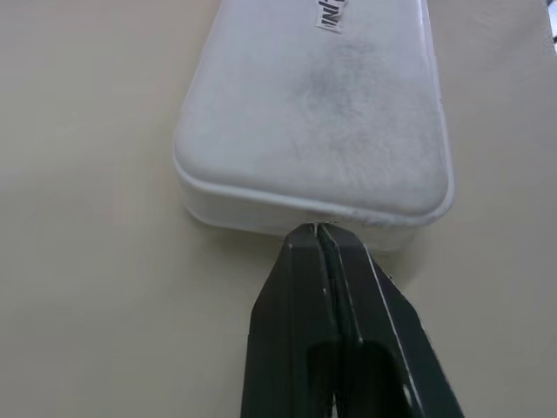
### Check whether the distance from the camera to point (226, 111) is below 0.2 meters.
yes

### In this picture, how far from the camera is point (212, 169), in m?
It's roughly 0.093 meters from the lens.

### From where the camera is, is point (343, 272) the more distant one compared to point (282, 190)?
no

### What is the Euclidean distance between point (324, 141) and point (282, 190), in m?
Just about 0.020 meters.

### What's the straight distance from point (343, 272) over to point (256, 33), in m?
It's about 0.091 meters.

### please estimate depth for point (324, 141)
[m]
It's 0.099 meters away.

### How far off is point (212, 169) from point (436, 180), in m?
It comes to 0.063 meters.

